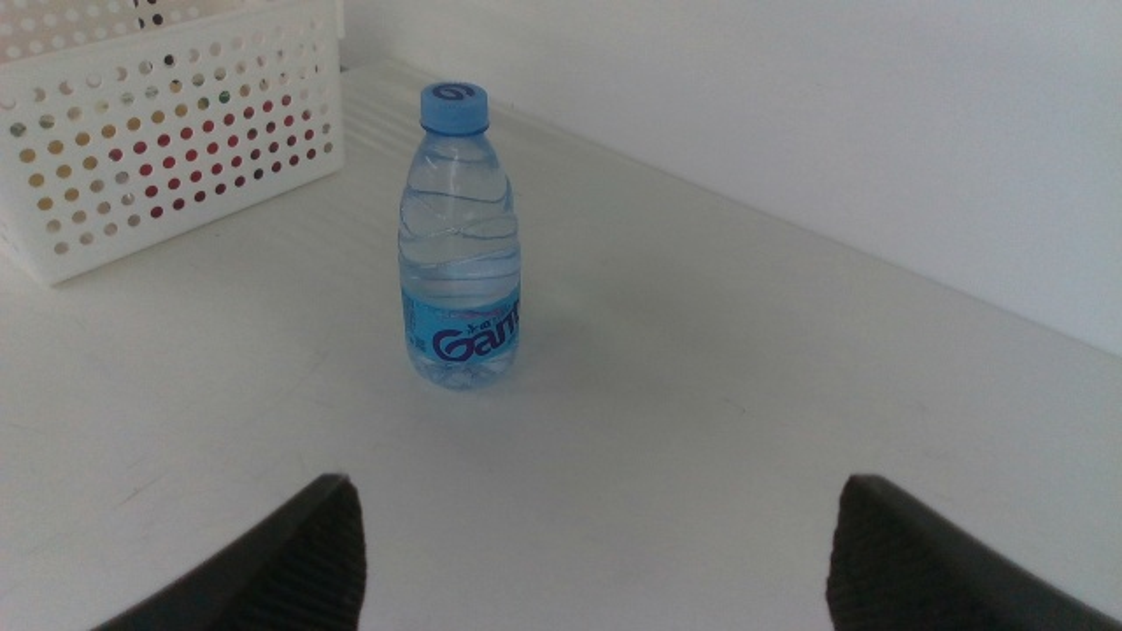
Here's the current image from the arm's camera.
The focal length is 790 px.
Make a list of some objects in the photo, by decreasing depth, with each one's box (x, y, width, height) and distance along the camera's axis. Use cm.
white plastic basket: [0, 0, 344, 284], 48.1 cm
clear plastic water bottle: [398, 82, 123, 307], 39.7 cm

